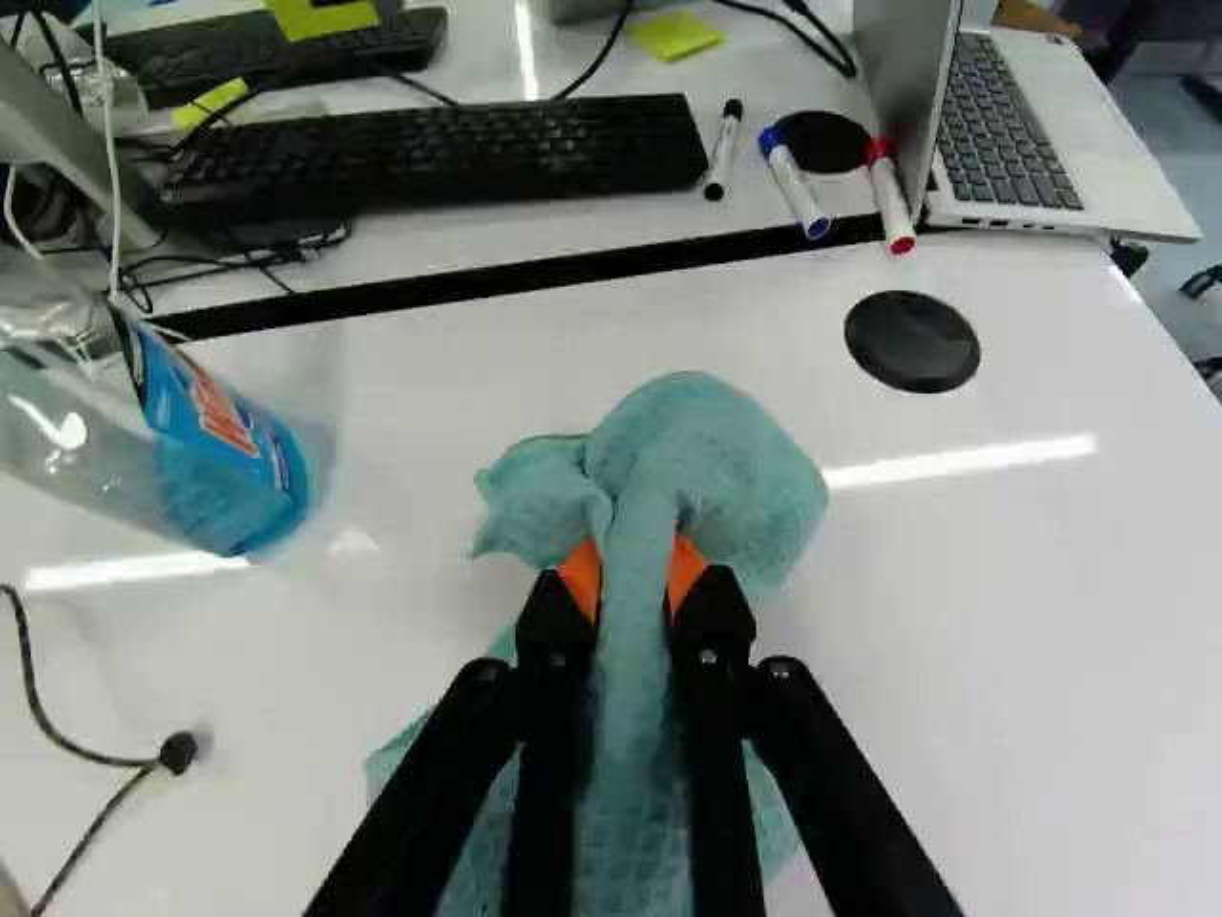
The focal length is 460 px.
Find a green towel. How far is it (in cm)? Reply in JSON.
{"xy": [707, 461], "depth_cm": 16.9}
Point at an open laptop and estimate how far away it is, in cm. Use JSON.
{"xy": [1005, 142], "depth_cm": 37.4}
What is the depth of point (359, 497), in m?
0.280
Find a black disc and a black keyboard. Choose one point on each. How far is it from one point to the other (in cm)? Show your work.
Black disc: pixel (911, 339), depth: about 31.4 cm
Black keyboard: pixel (438, 155), depth: about 35.7 cm
Gap in the image plane: about 37.9 cm
Depth gap = 35.7 - 31.4 = 4.3 cm
Total distance = sqrt(gap in the image plane^2 + depth gap^2) = sqrt(37.9^2 + 4.3^2) = 38.1 cm
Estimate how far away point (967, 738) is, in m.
0.220
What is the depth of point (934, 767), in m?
0.215
